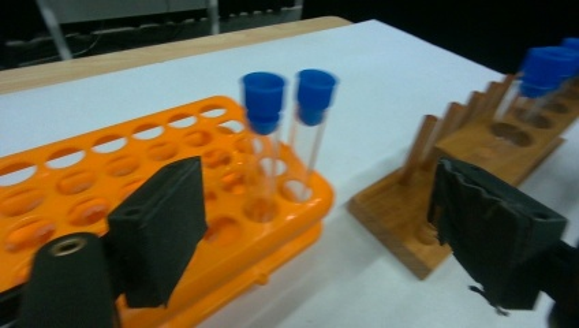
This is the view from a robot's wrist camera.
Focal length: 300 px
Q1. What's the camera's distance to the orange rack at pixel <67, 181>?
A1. 15.2 cm.

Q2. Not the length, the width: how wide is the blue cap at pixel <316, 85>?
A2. 1.3 cm.

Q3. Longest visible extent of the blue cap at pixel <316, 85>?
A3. 2.2 cm.

